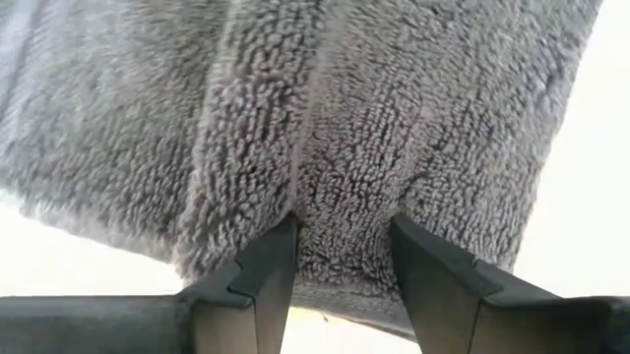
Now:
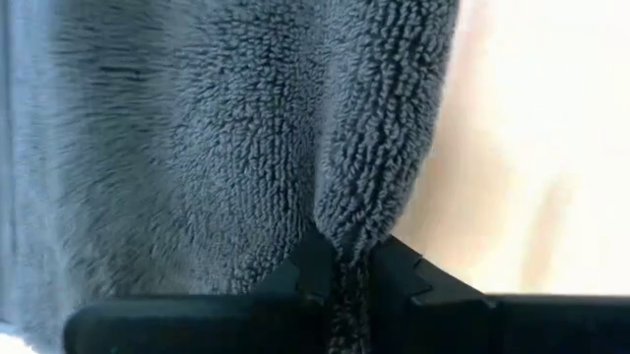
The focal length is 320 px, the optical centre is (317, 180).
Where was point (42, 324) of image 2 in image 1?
out of view
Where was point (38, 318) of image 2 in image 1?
out of view
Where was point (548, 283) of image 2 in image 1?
out of view
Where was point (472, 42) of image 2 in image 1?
out of view
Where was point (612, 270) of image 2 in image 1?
out of view
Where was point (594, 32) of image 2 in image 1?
out of view
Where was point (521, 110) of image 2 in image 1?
out of view
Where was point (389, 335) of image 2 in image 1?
on the gripper
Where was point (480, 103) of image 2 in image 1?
out of view
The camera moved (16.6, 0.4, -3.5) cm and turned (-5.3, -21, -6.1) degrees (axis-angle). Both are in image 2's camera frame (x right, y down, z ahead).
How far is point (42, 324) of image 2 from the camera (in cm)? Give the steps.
In image 1: out of view, so can't triangulate
Depth by eye ≈ 15.6 cm
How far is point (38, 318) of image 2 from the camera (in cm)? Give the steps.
In image 1: out of view, so can't triangulate
Depth by eye ≈ 15.7 cm
